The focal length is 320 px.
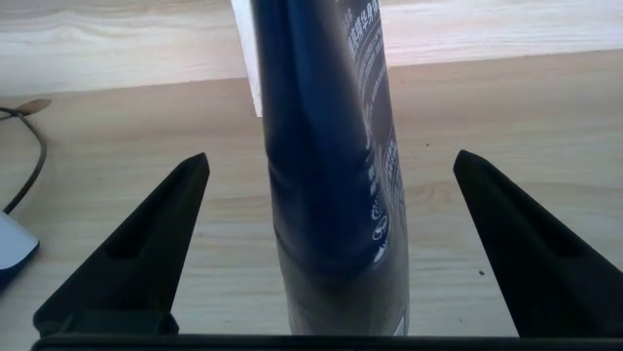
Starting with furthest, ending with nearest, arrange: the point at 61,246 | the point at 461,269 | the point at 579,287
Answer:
1. the point at 61,246
2. the point at 461,269
3. the point at 579,287

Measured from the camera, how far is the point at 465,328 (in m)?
0.18

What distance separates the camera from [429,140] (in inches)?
12.10

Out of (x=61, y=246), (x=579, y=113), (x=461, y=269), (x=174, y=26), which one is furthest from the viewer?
(x=174, y=26)

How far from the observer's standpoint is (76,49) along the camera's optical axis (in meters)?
0.44

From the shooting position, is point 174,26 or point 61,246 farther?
point 174,26

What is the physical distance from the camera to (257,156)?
320 mm

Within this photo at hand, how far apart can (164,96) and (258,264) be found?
32.0 centimetres

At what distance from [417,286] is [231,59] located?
37.3 centimetres

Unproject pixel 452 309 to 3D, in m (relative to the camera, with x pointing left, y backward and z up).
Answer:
(-0.086, -0.194, -0.081)

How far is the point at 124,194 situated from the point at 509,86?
0.42m

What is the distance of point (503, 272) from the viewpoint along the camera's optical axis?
92 mm

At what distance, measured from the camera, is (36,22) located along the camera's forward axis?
420mm

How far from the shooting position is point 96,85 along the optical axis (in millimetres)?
477

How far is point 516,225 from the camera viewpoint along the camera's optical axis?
0.09 metres

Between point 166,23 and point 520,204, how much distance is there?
1.482ft

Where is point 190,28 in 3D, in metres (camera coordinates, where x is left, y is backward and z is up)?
(0.156, -0.415, 0.190)

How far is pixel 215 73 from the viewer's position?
0.46m

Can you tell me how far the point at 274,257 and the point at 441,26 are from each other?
1.114 feet

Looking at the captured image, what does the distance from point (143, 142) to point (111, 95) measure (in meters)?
0.17

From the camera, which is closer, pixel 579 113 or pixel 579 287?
pixel 579 287

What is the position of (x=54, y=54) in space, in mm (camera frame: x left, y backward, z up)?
(358, -448, 170)

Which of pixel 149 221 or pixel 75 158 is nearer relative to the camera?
pixel 149 221
